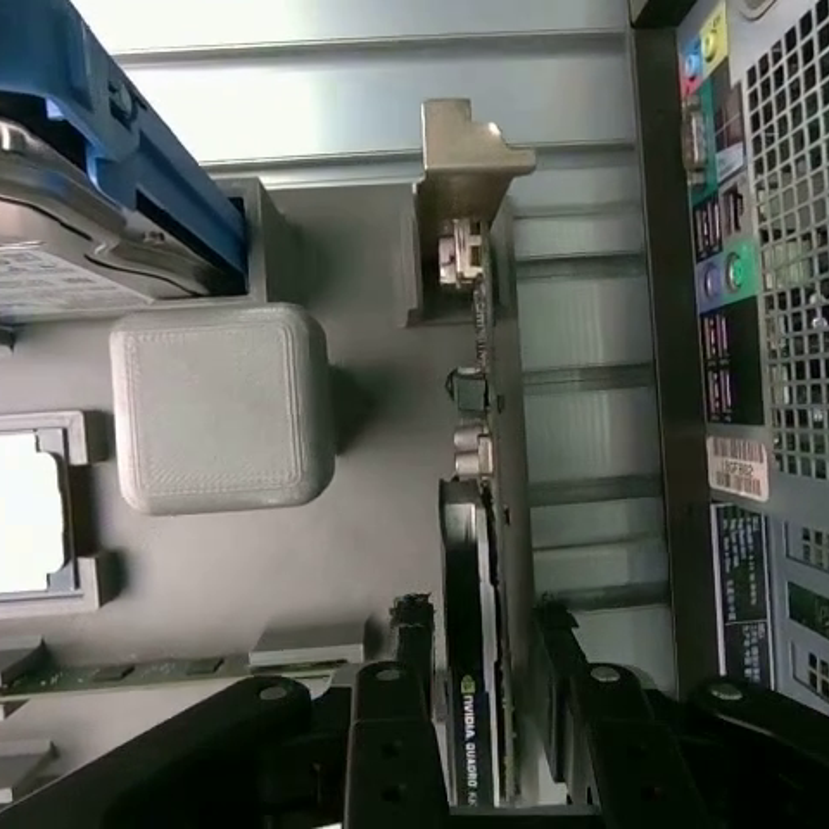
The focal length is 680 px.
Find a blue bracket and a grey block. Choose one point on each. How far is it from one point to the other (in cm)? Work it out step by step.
Blue bracket: at (104, 104), depth ≈ 9.8 cm
Grey block: at (223, 405), depth ≈ 9.3 cm
Offset in the image plane ≈ 4.8 cm
Depth offset = 9.8 − 9.3 = 0.5 cm
Total distance = √(offset in the image plane² + depth offset²) = √(4.8² + 0.5²) = 4.8 cm
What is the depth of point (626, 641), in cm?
24.5
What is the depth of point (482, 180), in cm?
12.1
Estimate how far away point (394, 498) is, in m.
0.236
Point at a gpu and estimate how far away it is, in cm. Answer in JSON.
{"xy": [474, 499], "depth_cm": 16.3}
